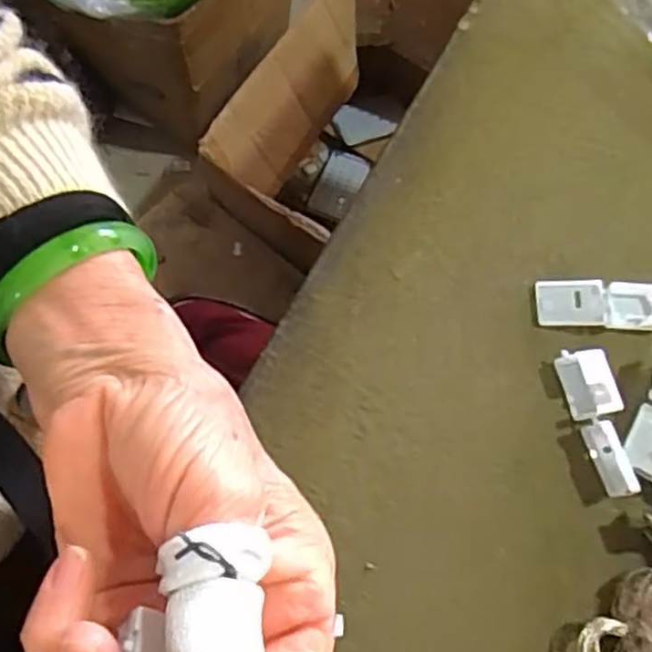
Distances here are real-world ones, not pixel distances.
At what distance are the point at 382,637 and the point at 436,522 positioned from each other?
4.5cm

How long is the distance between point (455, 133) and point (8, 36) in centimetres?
22.1

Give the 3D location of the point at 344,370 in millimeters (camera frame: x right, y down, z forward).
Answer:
(6, 17, 304)

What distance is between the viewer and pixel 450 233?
327 millimetres

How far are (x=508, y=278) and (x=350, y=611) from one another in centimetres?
15.3

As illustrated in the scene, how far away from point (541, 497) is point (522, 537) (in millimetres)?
18

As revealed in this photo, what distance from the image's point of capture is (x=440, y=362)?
0.309 metres

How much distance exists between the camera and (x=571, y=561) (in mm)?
298

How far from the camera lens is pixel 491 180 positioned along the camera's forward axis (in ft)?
1.105

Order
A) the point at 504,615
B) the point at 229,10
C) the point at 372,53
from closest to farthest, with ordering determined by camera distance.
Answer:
the point at 504,615 < the point at 229,10 < the point at 372,53

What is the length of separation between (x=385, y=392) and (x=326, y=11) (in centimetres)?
68.3

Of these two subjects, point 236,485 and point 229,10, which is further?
point 229,10

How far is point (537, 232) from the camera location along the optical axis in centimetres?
33.3

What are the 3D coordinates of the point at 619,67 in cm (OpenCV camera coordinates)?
(15.5, -13.9, 36.2)

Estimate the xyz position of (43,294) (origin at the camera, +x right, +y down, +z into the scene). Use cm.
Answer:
(-10.1, -1.2, 23.8)

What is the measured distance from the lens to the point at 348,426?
299mm

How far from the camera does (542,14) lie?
367 millimetres

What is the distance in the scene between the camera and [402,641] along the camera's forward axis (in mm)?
282

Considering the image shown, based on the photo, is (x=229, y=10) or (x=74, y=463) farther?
(x=229, y=10)

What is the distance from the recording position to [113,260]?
9.89 inches

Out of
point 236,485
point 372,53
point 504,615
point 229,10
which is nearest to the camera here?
point 236,485

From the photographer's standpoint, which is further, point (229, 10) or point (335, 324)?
point (229, 10)

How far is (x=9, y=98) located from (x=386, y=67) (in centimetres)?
83.1
